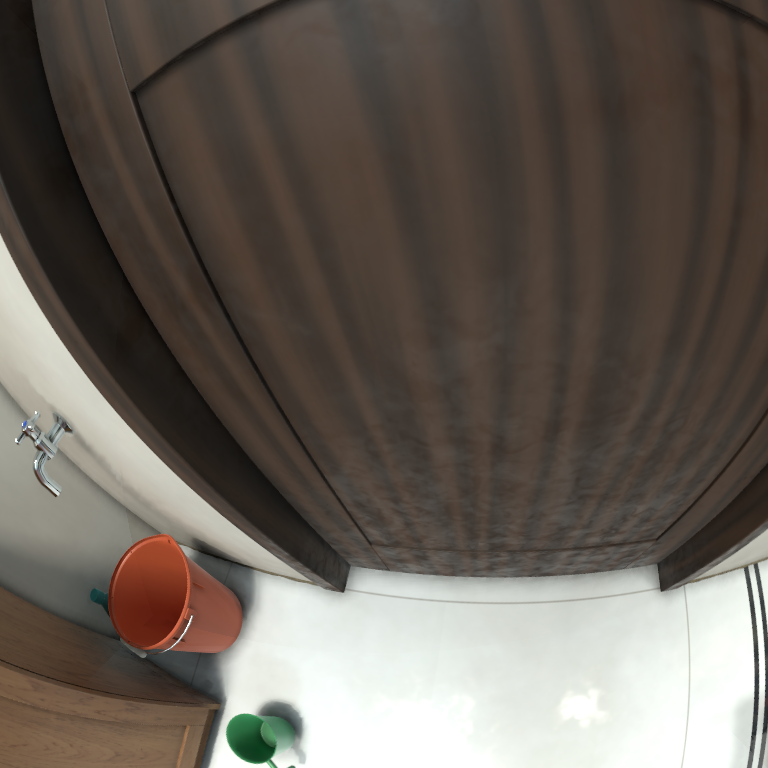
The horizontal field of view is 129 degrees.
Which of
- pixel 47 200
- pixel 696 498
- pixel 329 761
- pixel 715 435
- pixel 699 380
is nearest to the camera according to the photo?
pixel 47 200

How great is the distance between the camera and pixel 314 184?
18.4cm

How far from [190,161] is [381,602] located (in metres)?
0.849

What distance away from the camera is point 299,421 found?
36.1 cm

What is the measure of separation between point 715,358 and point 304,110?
0.365m

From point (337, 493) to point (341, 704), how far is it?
1.788 ft

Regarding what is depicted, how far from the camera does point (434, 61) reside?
0.121 metres

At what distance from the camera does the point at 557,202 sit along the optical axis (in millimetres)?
163

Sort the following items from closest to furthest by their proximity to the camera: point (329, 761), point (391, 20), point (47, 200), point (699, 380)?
point (391, 20) → point (47, 200) → point (699, 380) → point (329, 761)

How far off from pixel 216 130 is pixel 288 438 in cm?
31.5

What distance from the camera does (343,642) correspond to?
62.6 centimetres

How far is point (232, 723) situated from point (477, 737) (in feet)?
1.653

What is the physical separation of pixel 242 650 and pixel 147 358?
2.576 feet

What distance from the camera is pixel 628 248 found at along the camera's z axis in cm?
16.8

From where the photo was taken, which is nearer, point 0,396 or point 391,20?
point 391,20

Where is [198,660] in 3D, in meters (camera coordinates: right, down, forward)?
(-0.493, 0.734, 0.602)

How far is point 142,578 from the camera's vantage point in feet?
2.045

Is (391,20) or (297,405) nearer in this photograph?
(391,20)

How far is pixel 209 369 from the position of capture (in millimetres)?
319

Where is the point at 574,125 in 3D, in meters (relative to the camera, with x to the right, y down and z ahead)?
(0.104, -0.140, 0.128)

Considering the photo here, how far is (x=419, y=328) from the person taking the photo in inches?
9.78

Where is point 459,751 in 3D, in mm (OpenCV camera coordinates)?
(152, 741, 389)

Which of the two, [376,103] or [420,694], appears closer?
[376,103]
